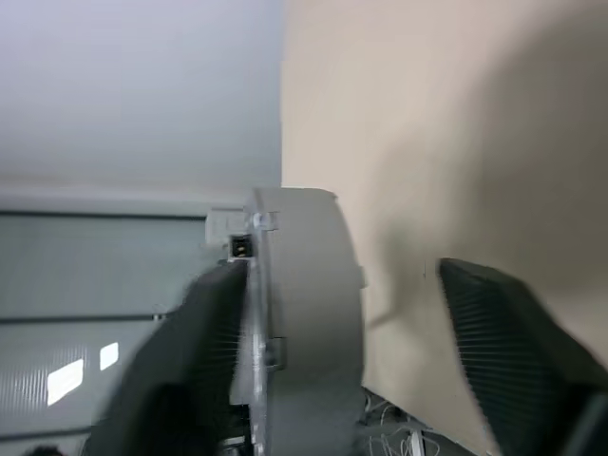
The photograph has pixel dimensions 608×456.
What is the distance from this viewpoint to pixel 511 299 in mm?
72

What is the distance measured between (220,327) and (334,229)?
1.85 inches

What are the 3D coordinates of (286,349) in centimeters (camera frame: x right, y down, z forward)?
(-0.4, 3.1, 9.7)

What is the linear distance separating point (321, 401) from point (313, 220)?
0.049 m

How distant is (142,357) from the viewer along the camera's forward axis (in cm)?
6.3

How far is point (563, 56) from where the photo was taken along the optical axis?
0.448 feet

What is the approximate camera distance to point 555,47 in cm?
14.0

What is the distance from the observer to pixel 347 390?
101 millimetres

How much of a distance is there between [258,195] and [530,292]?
73 mm

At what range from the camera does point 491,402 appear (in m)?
0.077

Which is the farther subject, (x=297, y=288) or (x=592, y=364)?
(x=297, y=288)

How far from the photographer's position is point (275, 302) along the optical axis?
0.099 metres

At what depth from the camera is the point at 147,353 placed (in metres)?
0.063

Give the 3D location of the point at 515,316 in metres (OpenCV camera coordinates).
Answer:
(0.040, 0.016, 0.070)

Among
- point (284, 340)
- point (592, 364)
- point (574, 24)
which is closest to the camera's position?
point (592, 364)

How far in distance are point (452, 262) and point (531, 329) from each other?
32 mm

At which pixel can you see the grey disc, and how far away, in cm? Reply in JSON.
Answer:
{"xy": [304, 314], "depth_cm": 9.9}

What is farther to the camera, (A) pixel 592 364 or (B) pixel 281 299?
(B) pixel 281 299
